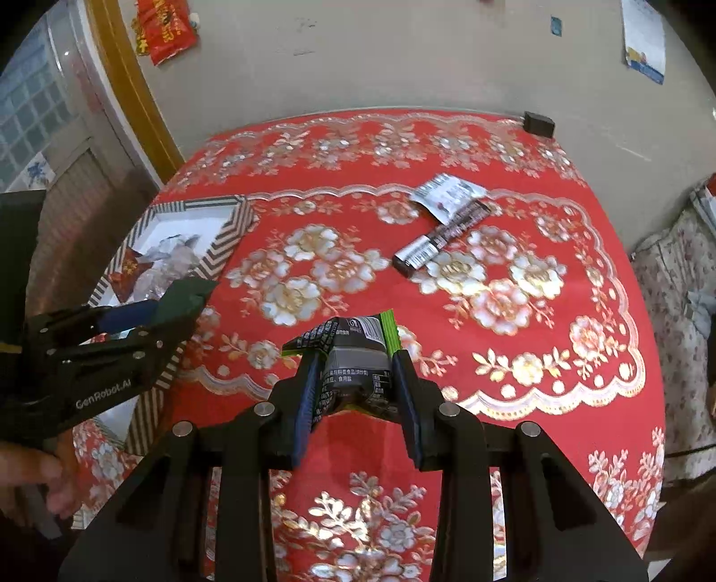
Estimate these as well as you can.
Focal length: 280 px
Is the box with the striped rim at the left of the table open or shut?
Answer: The box with the striped rim is open at the top.
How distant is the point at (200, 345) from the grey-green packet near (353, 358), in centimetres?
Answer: 23.4 cm.
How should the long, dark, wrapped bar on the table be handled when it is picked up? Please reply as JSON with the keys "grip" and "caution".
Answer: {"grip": "Grasp it gently across its narrow width, near the middle.", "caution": "Avoid squeezing hard, as this could break the contents or tear the wrapper."}
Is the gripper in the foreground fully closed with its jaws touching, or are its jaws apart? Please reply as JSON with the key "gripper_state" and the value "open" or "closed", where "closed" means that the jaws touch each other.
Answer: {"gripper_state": "open"}
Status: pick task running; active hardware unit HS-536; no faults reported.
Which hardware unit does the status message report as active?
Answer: The status message reports HS-536 as the active hardware unit.
